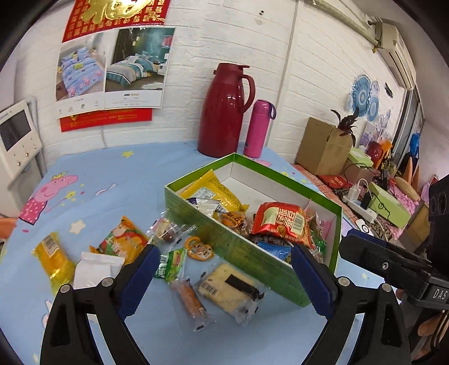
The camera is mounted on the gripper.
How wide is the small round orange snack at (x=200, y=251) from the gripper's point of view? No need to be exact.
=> 3 centimetres.
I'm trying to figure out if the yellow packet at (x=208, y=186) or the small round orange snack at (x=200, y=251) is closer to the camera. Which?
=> The small round orange snack.
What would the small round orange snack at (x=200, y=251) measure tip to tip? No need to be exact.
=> 4 centimetres.
